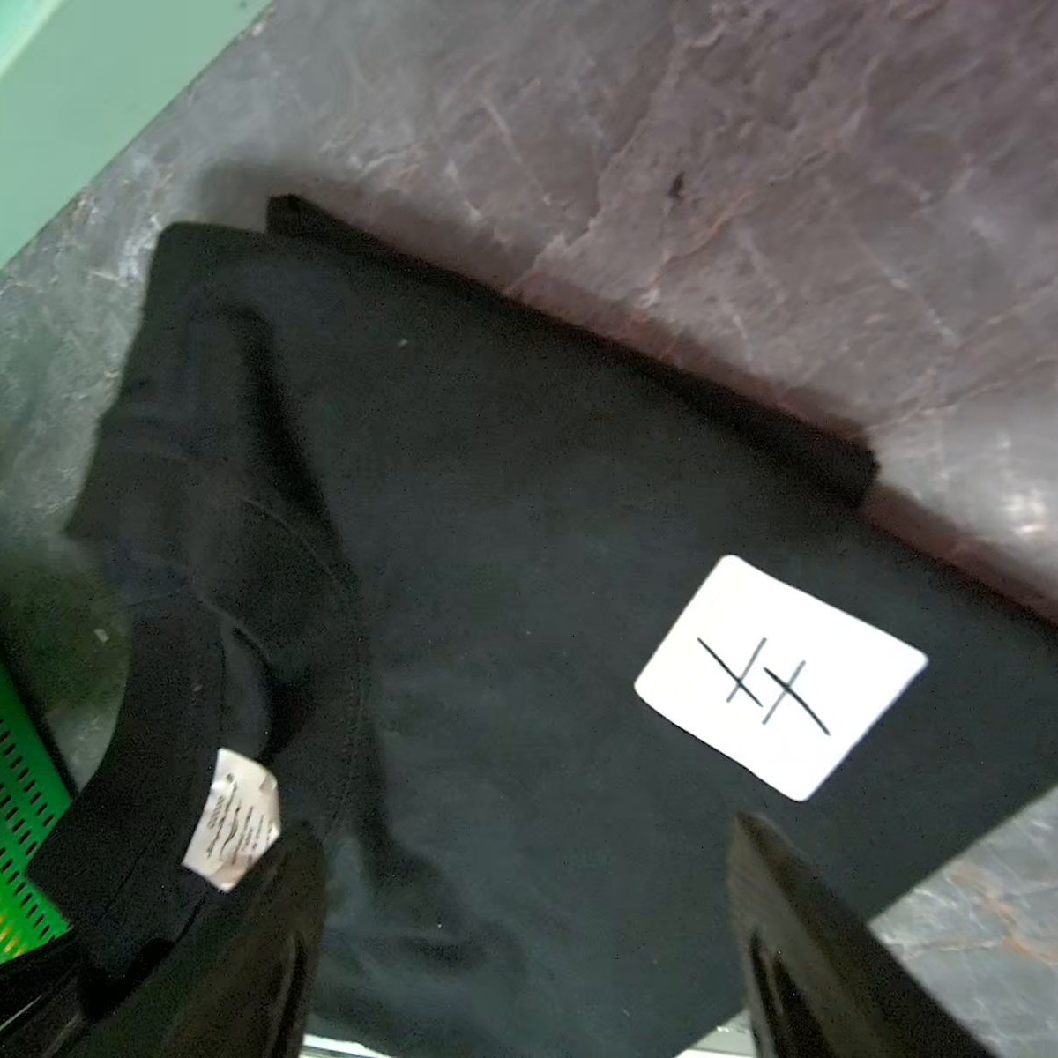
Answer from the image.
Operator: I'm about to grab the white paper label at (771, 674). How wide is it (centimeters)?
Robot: about 5.1 centimeters
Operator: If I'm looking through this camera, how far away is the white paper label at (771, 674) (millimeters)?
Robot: about 143 millimeters
